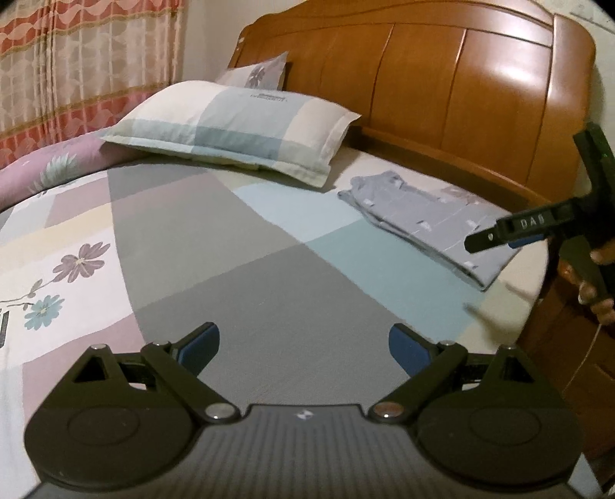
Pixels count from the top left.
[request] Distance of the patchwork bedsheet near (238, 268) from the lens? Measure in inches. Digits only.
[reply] 13.7
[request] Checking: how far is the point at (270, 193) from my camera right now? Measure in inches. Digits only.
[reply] 21.2
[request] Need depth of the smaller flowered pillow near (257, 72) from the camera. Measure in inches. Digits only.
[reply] 41.5
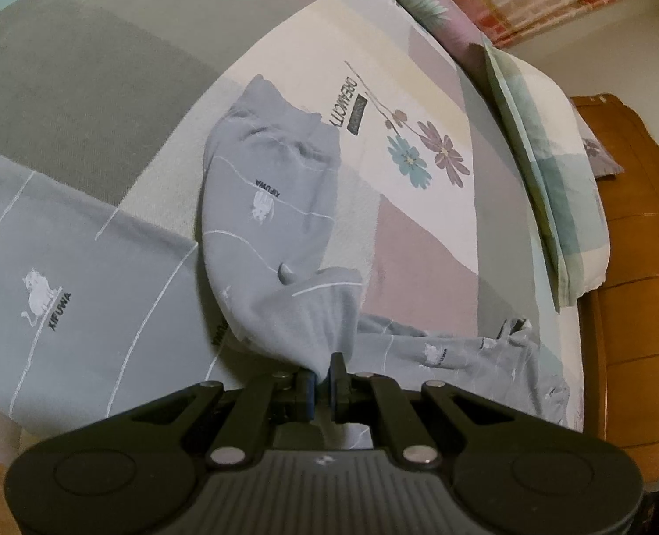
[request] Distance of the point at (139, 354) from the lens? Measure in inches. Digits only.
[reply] 5.2
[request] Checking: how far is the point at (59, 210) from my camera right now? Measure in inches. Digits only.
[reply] 4.7
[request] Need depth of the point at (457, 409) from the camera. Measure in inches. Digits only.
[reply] 3.0
